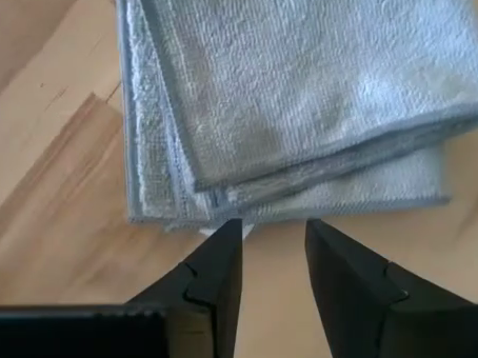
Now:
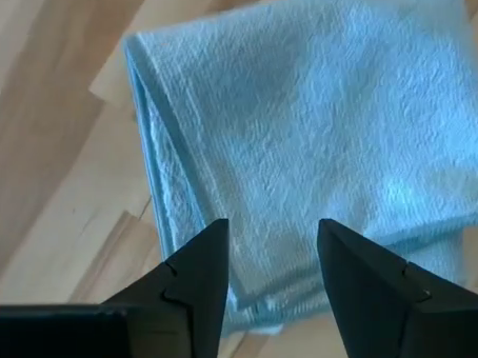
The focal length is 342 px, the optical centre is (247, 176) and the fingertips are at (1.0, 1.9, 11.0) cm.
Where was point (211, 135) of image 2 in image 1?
[183, 9]
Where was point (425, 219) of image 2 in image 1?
[402, 115]
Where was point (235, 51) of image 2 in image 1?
out of view
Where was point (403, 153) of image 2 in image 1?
[381, 49]
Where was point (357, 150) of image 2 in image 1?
[332, 42]
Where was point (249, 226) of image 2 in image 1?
[215, 107]
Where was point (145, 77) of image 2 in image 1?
out of view
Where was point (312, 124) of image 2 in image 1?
[286, 9]
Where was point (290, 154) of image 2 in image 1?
[262, 38]
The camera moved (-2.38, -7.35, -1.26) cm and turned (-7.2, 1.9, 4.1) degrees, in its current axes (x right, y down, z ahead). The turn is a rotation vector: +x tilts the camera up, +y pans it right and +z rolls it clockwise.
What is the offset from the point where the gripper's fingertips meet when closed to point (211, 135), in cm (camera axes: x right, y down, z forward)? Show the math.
Same point in image 1: (183, 9)
Lens distortion: small
Without the rotation = (183, 9) rotated by (7.2, -1.9, -4.1) degrees = (152, -44)
Parallax in y = -44 - 135 = -179 px
Pixels from centre = -44 - 176 = -220 px
Depth = (focal length × move down - pixels from centre × move ahead) / parallax = (342 × (-7.35) - (-220) × (-1.26)) / (-179) = (-2513.7 - 277.2) / (-179) = -2790.9 / (-179) = 15.6 cm
Right of the camera = (x - centre x) × depth / focal length = (211 - 247) × 15.6 / 342 = -1.6 cm
Down from the camera = (y - centre y) × depth / focal length = (135 - 176) × 15.6 / 342 = -1.9 cm
From the fingertips = (right, down, depth) - fingertips = (-1.6, -1.9, 15.6) - (1.0, 1.9, 11.0) = (-2.6, -3.8, 4.6) cm
Would the fingertips close on that exact spot? no
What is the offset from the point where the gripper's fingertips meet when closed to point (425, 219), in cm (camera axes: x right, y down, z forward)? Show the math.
Same point in image 1: (402, 115)
Lens distortion: small
Without the rotation = (402, 115) rotated by (7.2, -1.9, -4.1) degrees = (387, 60)
Parallax in y = 60 - 219 = -159 px
Pixels from centre = 60 - 176 = -116 px
Depth = (focal length × move down - pixels from centre × move ahead) / parallax = (342 × (-7.35) - (-116) × (-1.26)) / (-159) = (-2513.7 - 146.16) / (-159) = -2659.86 / (-159) = 16.7 cm
Right of the camera = (x - centre x) × depth / focal length = (425 - 247) × 16.7 / 342 = 8.7 cm
Down from the camera = (y - centre y) × depth / focal length = (219 - 176) × 16.7 / 342 = 2.1 cm
From the fingertips = (right, down, depth) - fingertips = (8.7, 2.1, 16.7) - (1.0, 1.9, 11.0) = (7.7, 0.2, 5.7) cm
Would the fingertips close on that exact spot? no
